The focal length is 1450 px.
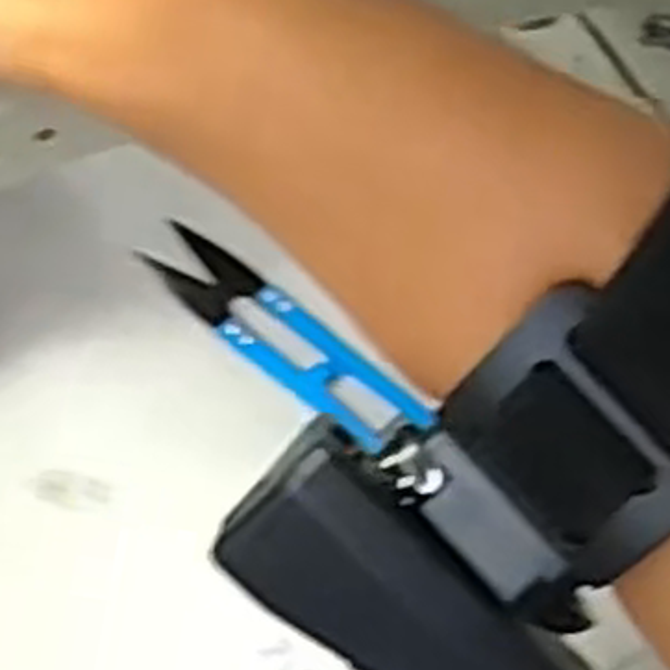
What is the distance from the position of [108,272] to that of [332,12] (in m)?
0.207

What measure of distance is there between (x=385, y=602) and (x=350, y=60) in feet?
0.286

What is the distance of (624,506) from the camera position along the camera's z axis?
0.660 ft

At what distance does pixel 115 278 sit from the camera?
1.314 ft

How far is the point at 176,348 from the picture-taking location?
1.279 ft

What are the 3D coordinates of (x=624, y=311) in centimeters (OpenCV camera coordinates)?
(4.0, -0.3, 19.8)

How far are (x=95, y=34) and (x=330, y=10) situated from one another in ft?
0.117

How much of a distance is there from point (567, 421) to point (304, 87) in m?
0.060

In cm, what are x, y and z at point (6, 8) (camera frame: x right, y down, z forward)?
(-4.9, -4.9, 21.6)

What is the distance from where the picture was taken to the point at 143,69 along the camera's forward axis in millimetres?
213

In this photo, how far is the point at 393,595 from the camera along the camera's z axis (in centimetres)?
23.4

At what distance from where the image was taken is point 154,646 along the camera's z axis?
34.9cm

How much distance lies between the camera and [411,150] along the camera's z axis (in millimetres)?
204

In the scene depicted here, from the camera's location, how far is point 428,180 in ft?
0.670

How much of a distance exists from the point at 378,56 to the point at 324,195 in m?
0.022

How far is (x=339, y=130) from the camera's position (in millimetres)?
207

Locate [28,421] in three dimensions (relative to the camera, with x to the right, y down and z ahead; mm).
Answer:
(-79, 22, 378)
